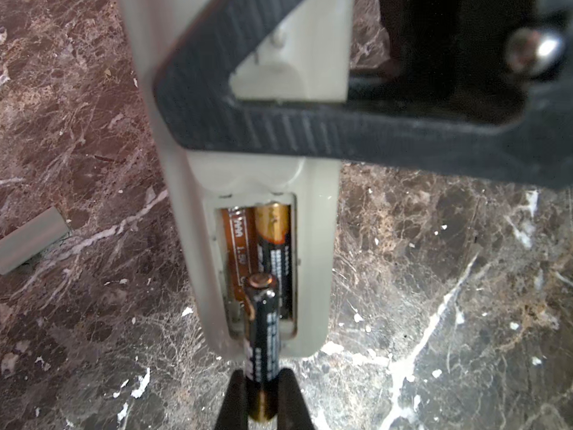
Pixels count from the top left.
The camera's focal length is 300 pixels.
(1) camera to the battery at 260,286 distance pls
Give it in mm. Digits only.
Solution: 81
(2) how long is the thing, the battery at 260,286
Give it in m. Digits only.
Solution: 0.044
